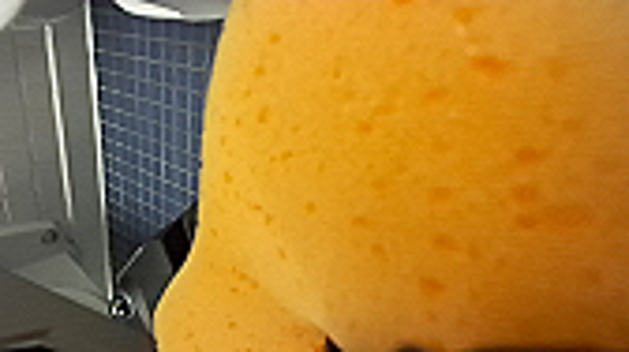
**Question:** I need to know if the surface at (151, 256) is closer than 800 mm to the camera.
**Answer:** yes

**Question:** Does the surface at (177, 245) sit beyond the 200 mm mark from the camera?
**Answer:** yes

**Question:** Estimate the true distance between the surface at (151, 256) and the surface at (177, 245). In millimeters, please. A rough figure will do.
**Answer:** 45 mm

